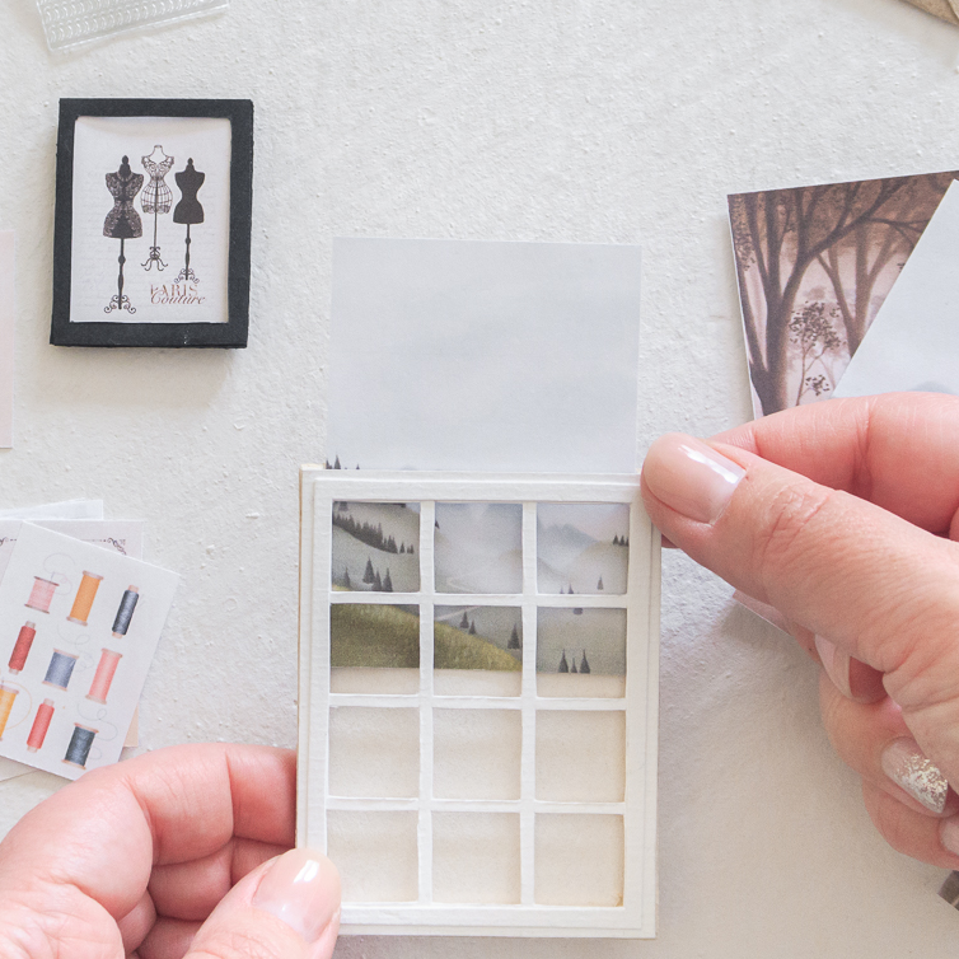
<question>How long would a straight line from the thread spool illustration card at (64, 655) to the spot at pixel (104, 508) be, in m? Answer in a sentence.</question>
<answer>In the real scene, the thread spool illustration card at (64, 655) and the spot at pixel (104, 508) are separated by 0.024 m, point to point.</answer>
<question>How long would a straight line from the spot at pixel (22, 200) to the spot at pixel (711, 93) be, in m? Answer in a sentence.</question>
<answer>In the real scene, the spot at pixel (22, 200) and the spot at pixel (711, 93) are separated by 0.113 m, point to point.</answer>
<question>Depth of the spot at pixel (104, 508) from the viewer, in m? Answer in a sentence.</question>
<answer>The camera's distance to the spot at pixel (104, 508) comes out to 0.205 m.</answer>
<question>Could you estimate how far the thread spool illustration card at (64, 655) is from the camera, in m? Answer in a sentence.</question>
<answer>The range from the camera to the thread spool illustration card at (64, 655) is 0.204 m.</answer>
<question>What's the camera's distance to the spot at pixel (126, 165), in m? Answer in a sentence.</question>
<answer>The picture puts the spot at pixel (126, 165) at a depth of 0.205 m.</answer>
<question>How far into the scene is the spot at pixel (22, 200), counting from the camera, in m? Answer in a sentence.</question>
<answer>The estimated depth of the spot at pixel (22, 200) from the camera is 0.207 m.</answer>
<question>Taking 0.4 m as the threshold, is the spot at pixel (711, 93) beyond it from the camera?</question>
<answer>no</answer>
